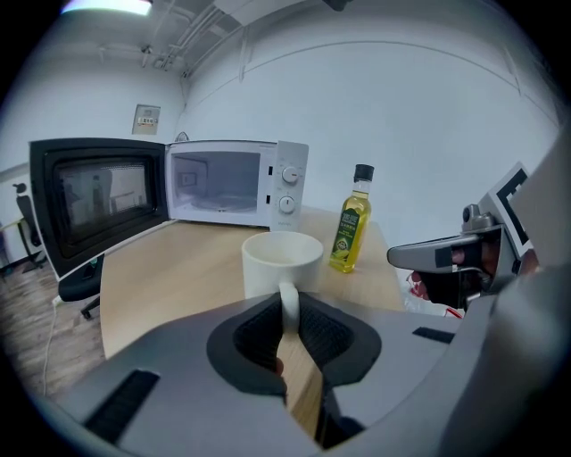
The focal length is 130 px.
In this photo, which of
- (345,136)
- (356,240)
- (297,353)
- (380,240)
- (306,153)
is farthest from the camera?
(345,136)

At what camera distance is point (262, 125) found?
3.251 feet

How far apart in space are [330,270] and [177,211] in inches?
18.75

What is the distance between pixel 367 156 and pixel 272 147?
0.67 metres

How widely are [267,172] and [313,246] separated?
0.28 metres

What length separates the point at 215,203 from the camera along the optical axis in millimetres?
378

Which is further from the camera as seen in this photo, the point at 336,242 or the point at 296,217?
the point at 296,217

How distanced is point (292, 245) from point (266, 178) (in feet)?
0.85

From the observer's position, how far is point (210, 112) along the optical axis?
1.31 meters

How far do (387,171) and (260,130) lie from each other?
1040 mm

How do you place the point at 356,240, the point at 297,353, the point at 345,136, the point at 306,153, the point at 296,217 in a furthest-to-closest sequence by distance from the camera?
the point at 345,136
the point at 296,217
the point at 306,153
the point at 356,240
the point at 297,353

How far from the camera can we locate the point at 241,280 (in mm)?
210

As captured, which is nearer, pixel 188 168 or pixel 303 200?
pixel 188 168

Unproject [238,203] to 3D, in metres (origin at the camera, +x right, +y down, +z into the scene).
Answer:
(-0.140, -0.071, 0.380)

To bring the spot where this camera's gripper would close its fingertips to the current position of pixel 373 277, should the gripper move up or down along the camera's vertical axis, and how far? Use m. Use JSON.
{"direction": "down", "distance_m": 0.050}

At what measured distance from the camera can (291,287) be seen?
0.341 feet

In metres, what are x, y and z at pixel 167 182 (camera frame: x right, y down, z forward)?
(-0.361, -0.139, 0.319)

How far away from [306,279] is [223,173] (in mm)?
363

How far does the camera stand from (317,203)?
0.91 m

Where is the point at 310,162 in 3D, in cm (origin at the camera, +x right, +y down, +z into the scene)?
(16.5, -45.3, 87.3)

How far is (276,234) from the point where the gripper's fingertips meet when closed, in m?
0.06

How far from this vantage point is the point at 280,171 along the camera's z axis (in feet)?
1.04

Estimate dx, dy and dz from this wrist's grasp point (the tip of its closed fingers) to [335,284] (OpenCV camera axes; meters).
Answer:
(0.080, 0.048, 0.115)

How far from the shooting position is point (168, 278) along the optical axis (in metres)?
0.18

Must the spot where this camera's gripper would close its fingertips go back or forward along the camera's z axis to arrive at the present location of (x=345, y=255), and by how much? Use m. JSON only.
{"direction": "forward", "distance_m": 0.132}

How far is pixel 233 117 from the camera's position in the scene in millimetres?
1137

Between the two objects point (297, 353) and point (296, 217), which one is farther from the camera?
point (296, 217)
